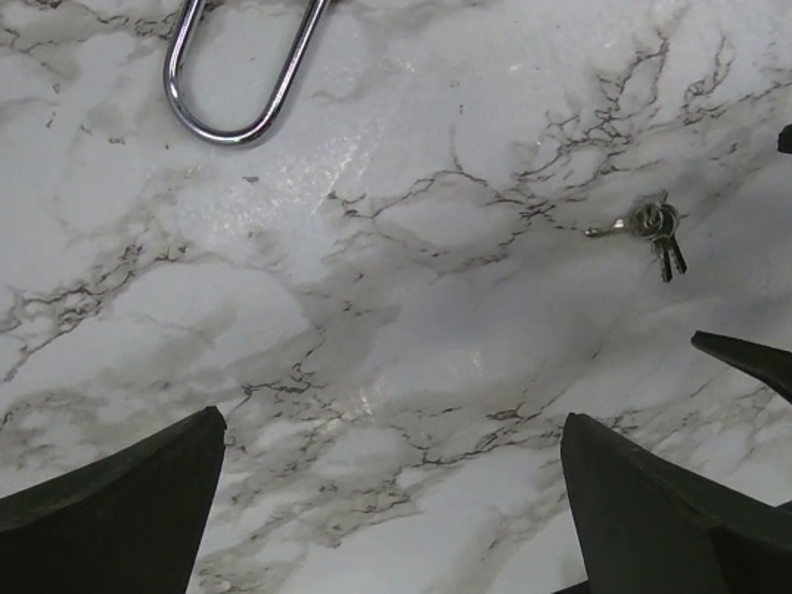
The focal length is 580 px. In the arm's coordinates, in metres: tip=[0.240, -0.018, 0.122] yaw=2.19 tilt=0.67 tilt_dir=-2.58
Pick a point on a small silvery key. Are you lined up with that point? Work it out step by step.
Small silvery key: pixel (651, 220)
Going straight down, the gripper lands at: (391, 349)
Offset right in the picture ≈ 0.112 m
Offset up in the picture ≈ 0.055 m
Picture right, in the arm's axes = (cos(yaw), sin(yaw)) = (cos(2.19), sin(2.19)) = (-0.580, 0.814)
Picture up, in the arm's axes = (-sin(yaw), cos(yaw)) = (-0.814, -0.580)
Move = offset right · picture right + offset up · picture up = 0.112 · (-0.580, 0.814) + 0.055 · (-0.814, -0.580) = (-0.110, 0.059) m
Target = tip + move = (0.240, -0.018) + (-0.110, 0.059) = (0.130, 0.041) m
Length of the move = √((-0.110)² + 0.059²) = 0.125 m
Lined up (within 0.02 m)? 0.125 ≥ 0.02, so no
